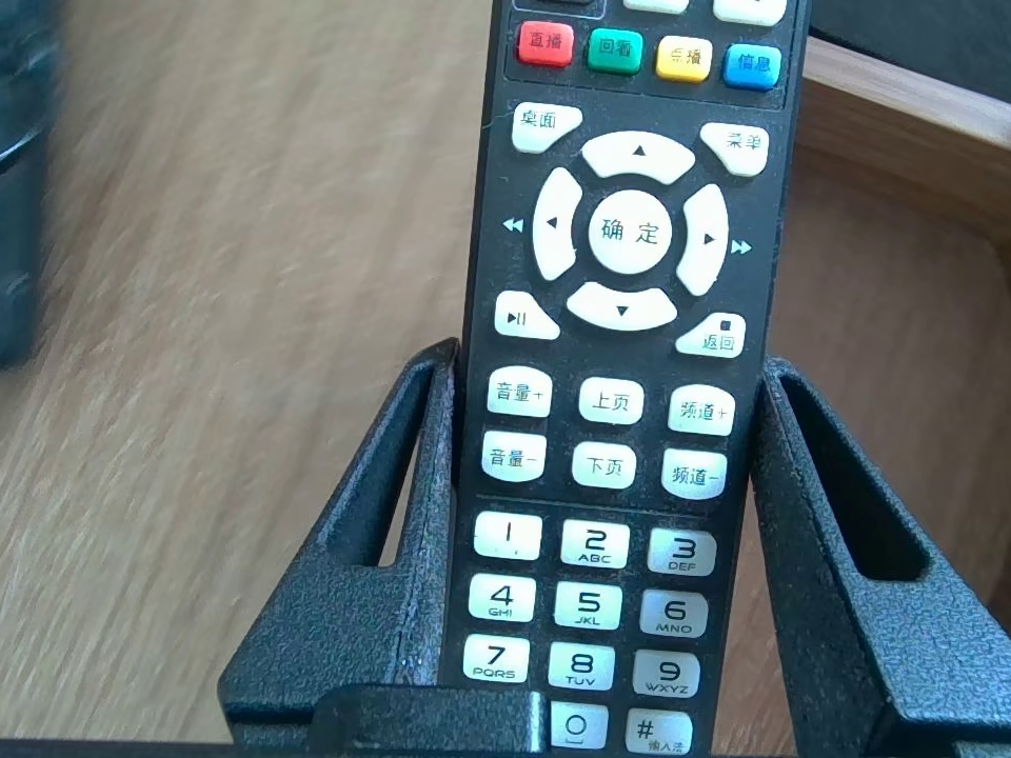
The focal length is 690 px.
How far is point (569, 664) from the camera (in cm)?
11.2
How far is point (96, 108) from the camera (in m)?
0.21
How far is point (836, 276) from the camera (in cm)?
26.7
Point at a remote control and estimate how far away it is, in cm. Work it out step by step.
Position in the image: (641, 87)
Endpoints: (462, 355), (758, 383)
Apparent size = sqrt((758 - 462)**2 + (383 - 355)**2) = 297 px
Actual size ~ 4.7 cm
Depth = focal length * actual size / apparent size = 690 * 4.7 / 297 = 10.9 cm
